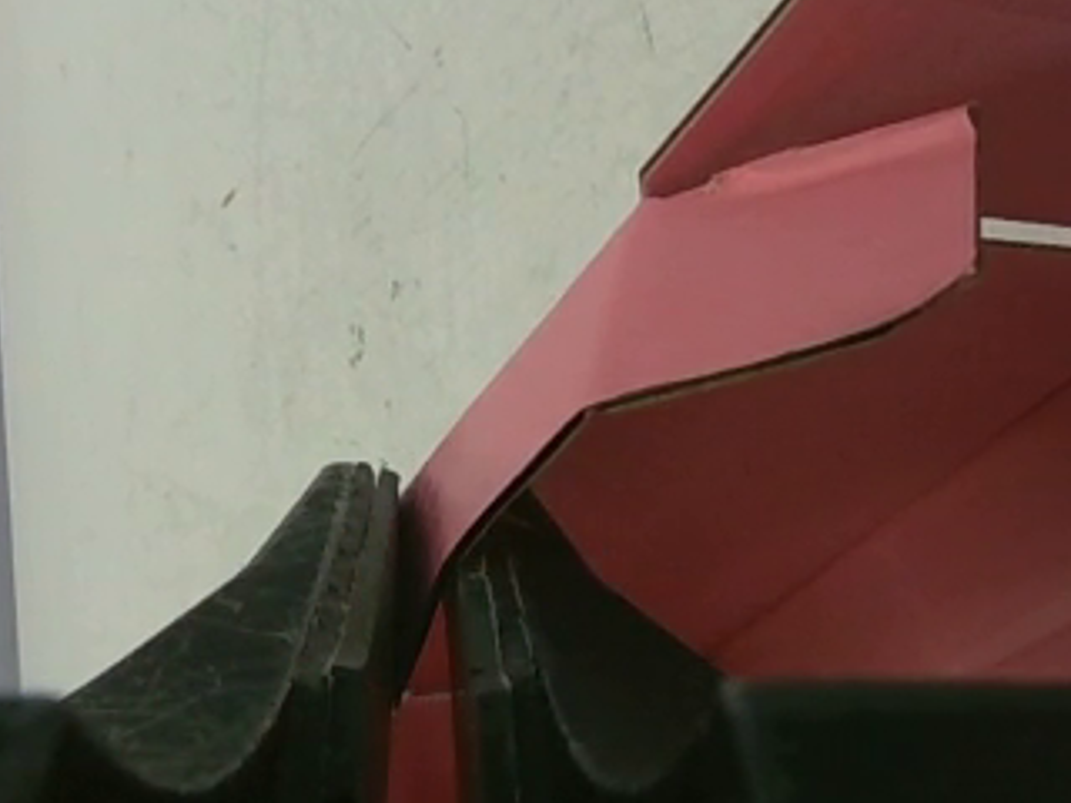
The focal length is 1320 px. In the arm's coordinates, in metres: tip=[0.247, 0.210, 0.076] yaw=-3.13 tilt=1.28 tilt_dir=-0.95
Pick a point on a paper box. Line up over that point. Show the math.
Paper box: at (861, 429)
Going straight down, the gripper lands at: (895, 427)
Offset right in the image ≈ 0.017 m, after correcting for the viewing angle (in raw pixels, the point is left of the landing spot)
Offset up in the image ≈ 0.002 m
Image right, in the arm's axes = (cos(yaw), sin(yaw)) = (cos(-3.13), sin(-3.13)) = (-1.000, -0.012)
Image up, in the arm's axes = (-sin(yaw), cos(yaw)) = (0.012, -1.000)
Move = offset right × image right + offset up × image up = 0.017 × (-1.000, -0.012) + 0.002 × (0.012, -1.000) = (-0.017, -0.002) m
Target = tip + move = (0.247, 0.210) + (-0.017, -0.002) = (0.230, 0.208) m
Length of the move = √((-0.017)² + (-0.002)²) = 0.017 m
Lined up already (within 0.02 m)? 0.017 < 0.02, so yes
